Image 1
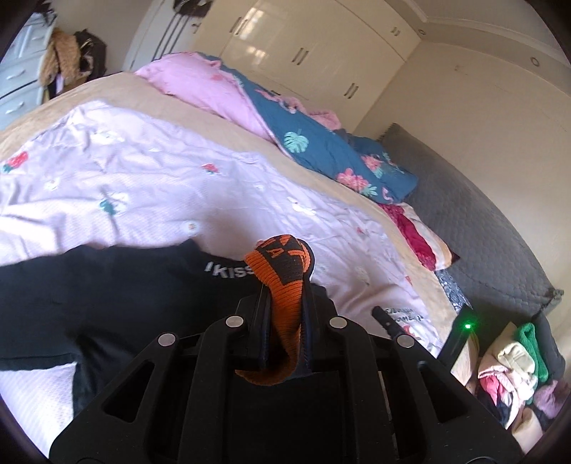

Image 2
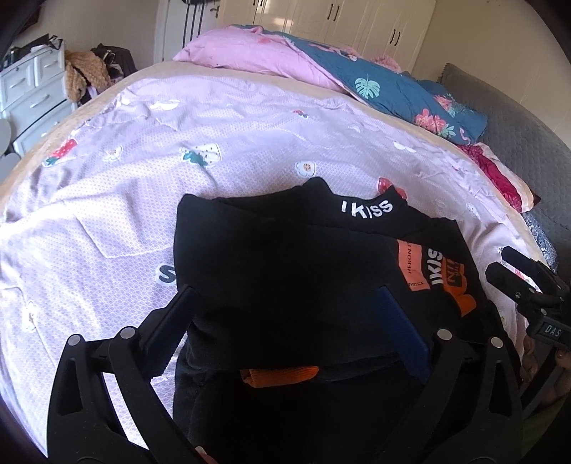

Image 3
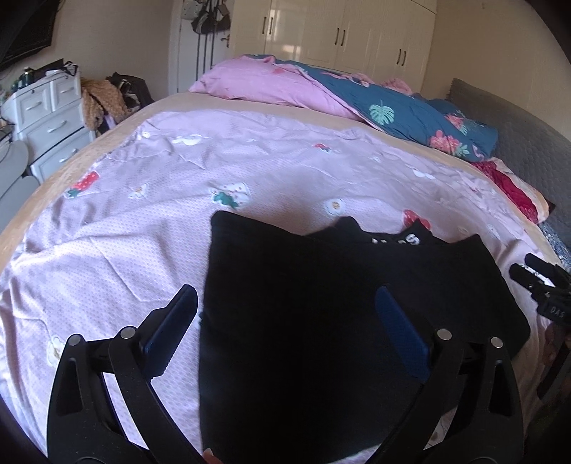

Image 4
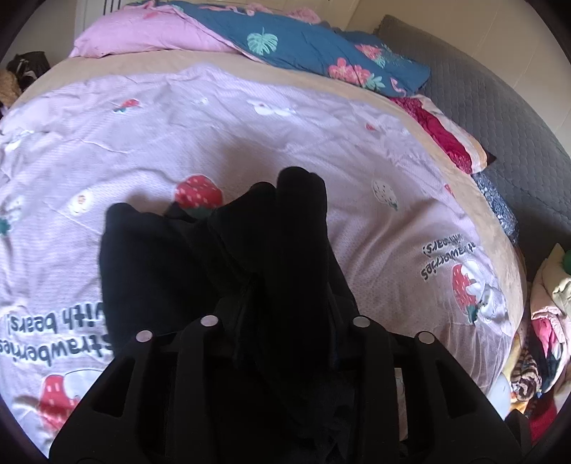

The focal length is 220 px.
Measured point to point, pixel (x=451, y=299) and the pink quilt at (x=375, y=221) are 189 mm apart.
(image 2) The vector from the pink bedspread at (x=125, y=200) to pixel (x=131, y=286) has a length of 98 mm.
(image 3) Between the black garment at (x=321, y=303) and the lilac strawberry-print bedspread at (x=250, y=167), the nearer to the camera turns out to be the black garment.
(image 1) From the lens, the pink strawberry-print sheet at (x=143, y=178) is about 364 mm away.
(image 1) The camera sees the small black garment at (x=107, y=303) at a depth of 184 mm.
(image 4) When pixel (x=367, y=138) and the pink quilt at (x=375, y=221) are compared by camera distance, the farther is pixel (x=367, y=138).
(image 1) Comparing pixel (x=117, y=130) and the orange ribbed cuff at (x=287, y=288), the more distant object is pixel (x=117, y=130).
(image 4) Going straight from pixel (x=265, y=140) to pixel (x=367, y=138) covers 248 mm.
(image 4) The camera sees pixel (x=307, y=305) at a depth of 89 mm.
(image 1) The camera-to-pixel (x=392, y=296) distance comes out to 556 mm.
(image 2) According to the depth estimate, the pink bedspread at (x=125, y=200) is 189 mm from the camera.
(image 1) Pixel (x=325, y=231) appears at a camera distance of 613 mm.
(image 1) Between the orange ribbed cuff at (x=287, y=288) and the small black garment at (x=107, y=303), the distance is 235 mm.
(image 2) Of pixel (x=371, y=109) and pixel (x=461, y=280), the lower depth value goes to pixel (x=461, y=280).
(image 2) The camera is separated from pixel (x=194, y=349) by 118 mm.
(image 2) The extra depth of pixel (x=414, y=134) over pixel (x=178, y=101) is 314 mm.
